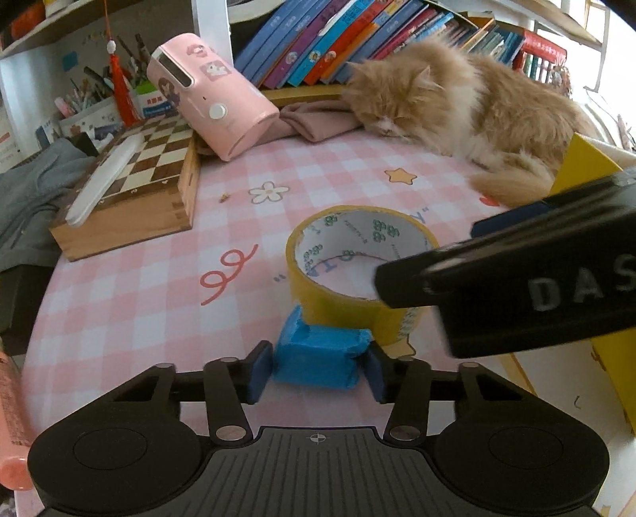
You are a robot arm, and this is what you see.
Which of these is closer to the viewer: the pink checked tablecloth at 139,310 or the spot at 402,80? The pink checked tablecloth at 139,310.
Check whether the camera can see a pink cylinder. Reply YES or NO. YES.
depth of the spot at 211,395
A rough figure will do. 0.07 meters.
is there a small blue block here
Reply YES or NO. YES.
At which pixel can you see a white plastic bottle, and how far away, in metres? I can't spot any white plastic bottle.
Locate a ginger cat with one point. 457,103
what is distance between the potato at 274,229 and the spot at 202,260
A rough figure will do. I don't see the potato anywhere in the frame.
